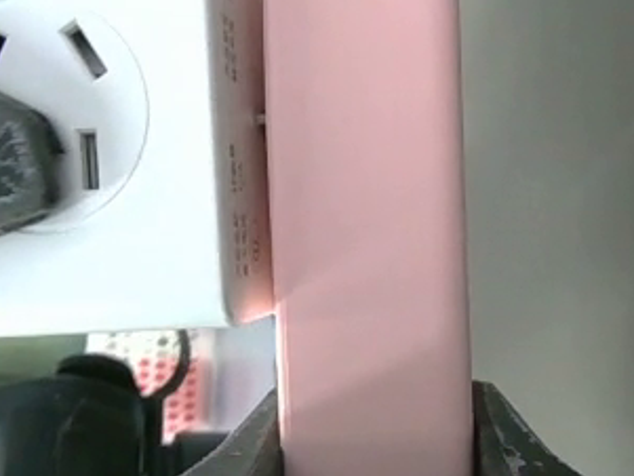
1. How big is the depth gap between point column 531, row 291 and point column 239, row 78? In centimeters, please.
8
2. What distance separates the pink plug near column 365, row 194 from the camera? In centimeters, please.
11
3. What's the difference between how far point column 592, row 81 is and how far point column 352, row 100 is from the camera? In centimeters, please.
7
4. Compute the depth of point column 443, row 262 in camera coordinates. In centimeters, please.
11
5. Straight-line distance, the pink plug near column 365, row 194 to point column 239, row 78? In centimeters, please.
2
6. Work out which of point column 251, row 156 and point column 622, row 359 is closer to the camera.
point column 251, row 156
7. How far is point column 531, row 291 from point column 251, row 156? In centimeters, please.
11
